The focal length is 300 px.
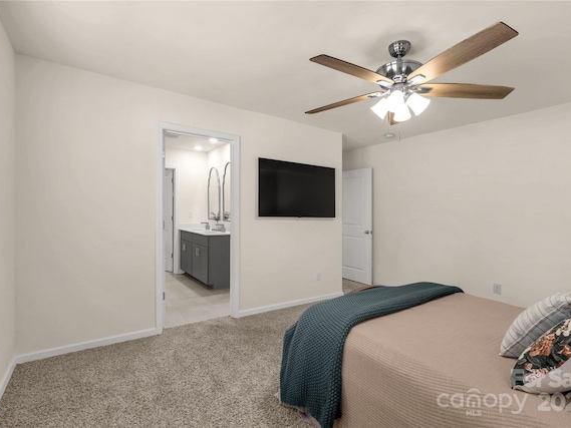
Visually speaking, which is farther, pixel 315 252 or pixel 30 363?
pixel 315 252

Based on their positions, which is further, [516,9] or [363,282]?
[363,282]

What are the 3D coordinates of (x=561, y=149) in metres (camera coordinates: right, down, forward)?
(2.93, -0.68, 3.12)

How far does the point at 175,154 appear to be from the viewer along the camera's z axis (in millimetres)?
5744

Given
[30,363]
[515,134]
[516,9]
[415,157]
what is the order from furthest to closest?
[415,157] > [515,134] > [30,363] > [516,9]

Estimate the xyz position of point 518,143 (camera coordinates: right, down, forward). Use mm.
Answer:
(2710, -817, 3430)

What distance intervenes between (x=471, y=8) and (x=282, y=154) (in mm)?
2434

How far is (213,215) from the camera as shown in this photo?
5615 mm

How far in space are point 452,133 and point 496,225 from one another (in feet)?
4.34

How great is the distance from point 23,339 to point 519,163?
5.12 m

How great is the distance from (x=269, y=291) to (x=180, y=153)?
11.4 feet

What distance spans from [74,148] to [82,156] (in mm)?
84

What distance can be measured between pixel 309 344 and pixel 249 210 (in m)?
2.12

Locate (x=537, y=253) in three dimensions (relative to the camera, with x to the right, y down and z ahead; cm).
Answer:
(282, 44, 329)

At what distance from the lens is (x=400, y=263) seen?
462cm

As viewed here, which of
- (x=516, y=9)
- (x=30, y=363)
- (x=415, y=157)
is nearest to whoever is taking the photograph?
(x=516, y=9)

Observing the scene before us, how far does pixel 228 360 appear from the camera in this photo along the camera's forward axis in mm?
2470

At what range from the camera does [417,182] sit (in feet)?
14.5

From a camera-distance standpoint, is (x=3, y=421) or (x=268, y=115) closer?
(x=3, y=421)

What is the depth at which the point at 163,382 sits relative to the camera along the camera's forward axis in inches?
84.8

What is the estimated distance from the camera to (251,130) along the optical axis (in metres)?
3.58

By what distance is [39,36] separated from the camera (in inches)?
84.7

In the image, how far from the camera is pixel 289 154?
390 centimetres
